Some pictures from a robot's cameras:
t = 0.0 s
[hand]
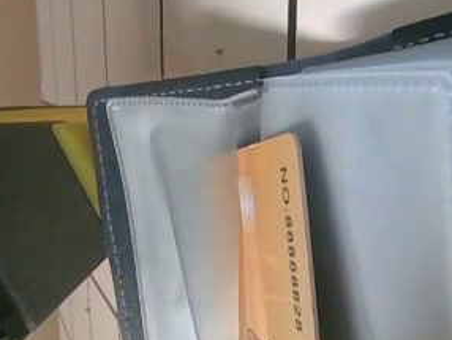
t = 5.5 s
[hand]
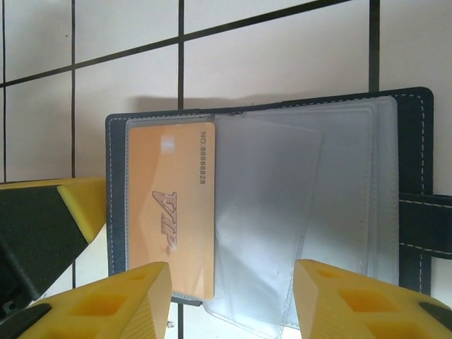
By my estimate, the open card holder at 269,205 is 13.3 cm from the camera.
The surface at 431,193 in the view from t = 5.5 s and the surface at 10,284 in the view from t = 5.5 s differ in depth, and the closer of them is the surface at 431,193 in the view from t = 5.5 s.
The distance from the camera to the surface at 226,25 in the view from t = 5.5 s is 14.9 cm.
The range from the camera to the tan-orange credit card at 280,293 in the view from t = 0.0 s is 10.1 cm.
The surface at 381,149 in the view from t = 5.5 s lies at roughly 11.6 cm from the camera.
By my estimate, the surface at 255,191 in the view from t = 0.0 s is 10.7 cm from the camera.
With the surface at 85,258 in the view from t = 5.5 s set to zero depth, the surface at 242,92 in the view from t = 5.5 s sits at -5.9 cm.
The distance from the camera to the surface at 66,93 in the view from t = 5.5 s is 21.2 cm.
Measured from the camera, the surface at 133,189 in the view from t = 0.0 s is 15.1 cm away.
